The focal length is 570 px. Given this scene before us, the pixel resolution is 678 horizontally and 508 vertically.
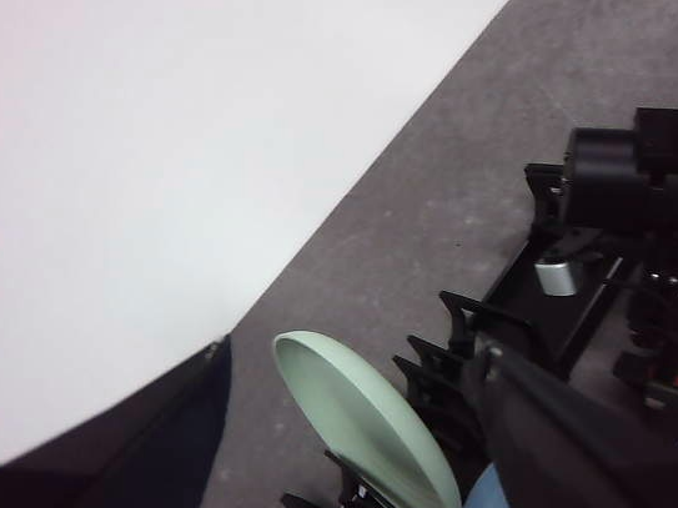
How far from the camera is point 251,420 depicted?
0.728 metres

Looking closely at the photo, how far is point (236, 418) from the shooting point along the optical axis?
748 millimetres

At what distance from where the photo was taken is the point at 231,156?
813 mm

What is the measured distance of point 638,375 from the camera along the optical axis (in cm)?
38.1

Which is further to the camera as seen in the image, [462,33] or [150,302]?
[462,33]

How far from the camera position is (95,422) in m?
0.093

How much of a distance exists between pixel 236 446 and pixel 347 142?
1.578 ft

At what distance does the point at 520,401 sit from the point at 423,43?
0.921 meters

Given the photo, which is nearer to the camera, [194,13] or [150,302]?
[194,13]

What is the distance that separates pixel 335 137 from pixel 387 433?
1.737 ft

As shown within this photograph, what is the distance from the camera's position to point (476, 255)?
0.640 m

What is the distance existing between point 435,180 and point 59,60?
0.492m

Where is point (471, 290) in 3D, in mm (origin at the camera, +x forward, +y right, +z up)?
(610, 143, -39)

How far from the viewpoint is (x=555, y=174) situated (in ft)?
1.782

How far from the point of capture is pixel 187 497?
0.350 feet

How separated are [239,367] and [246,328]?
7.3 cm

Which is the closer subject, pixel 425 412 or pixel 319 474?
pixel 425 412

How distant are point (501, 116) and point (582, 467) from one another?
2.515ft

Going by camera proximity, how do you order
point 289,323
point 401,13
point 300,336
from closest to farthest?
point 300,336
point 289,323
point 401,13

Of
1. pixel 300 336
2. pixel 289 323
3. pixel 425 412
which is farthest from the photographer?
pixel 289 323

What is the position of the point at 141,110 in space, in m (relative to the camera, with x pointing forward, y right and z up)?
(0.736, -0.254, 0.186)

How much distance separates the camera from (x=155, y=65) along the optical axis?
72.9 cm

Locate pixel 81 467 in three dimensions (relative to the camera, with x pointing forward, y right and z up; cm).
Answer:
(7.8, -3.4, -2.9)
